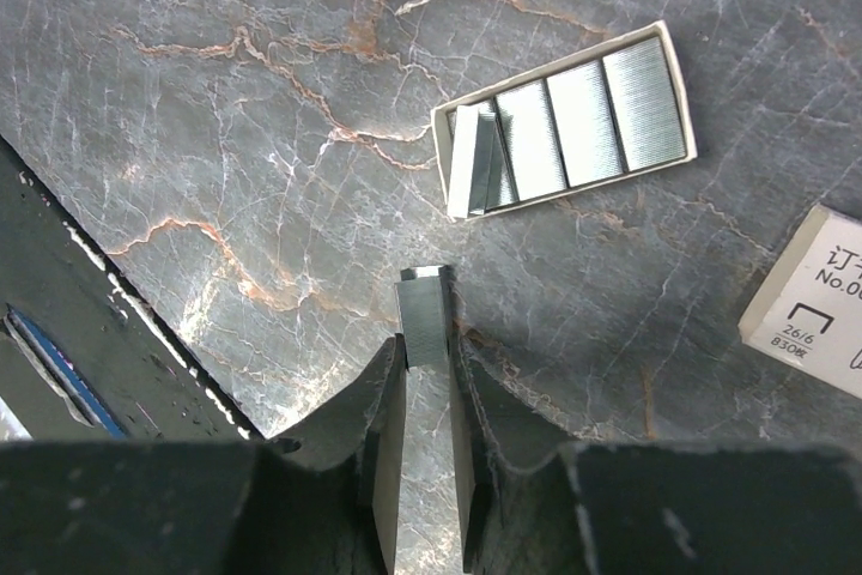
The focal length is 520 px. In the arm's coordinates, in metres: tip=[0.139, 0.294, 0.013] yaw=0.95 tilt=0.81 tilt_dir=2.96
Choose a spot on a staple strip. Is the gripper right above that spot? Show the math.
Staple strip: pixel (425, 306)
Going straight down, the gripper lands at: (429, 346)
Error right in the picture ≈ -0.001 m
Error up in the picture ≈ 0.012 m
Picture right, in the arm's axes = (cos(yaw), sin(yaw)) = (cos(0.95), sin(0.95)) = (0.582, 0.813)
Picture up, in the arm's axes = (-sin(yaw), cos(yaw)) = (-0.813, 0.582)
Move = error right × picture right + error up × picture up = -0.001 × (0.582, 0.813) + 0.012 × (-0.813, 0.582) = (-0.010, 0.006) m
New position = tip + move = (0.139, 0.294) + (-0.010, 0.006) = (0.129, 0.300) m
Distance to move = √((-0.010)² + 0.006²) = 0.012 m
Lined up (within 0.02 m)? 0.012 < 0.02, so yes
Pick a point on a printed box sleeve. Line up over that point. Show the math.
Printed box sleeve: pixel (856, 318)
Going straight down, the gripper lands at: (429, 346)
Error right in the picture ≈ 0.095 m
Error up in the picture ≈ 0.020 m
Picture right, in the arm's axes = (cos(yaw), sin(yaw)) = (cos(0.95), sin(0.95)) = (0.582, 0.813)
Picture up, in the arm's axes = (-sin(yaw), cos(yaw)) = (-0.813, 0.582)
Move = error right × picture right + error up × picture up = 0.095 × (0.582, 0.813) + 0.020 × (-0.813, 0.582) = (0.039, 0.089) m
New position = tip + move = (0.139, 0.294) + (0.039, 0.089) = (0.178, 0.383) m
Distance to move = √(0.039² + 0.089²) = 0.097 m
Lined up to begin with (within 0.02 m)? 0.097 ≥ 0.02, so no
